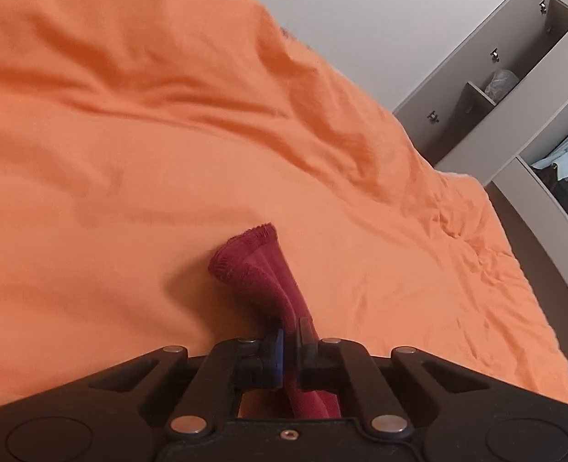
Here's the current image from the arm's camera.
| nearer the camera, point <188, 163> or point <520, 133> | point <188, 163> |
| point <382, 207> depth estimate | 0.605 m |
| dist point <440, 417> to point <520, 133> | 1.886 m |
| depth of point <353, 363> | 0.089 m |
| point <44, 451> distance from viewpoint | 0.042 m |
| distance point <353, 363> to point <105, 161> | 0.181 m |
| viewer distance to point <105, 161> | 0.188 m |
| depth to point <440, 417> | 0.057 m |
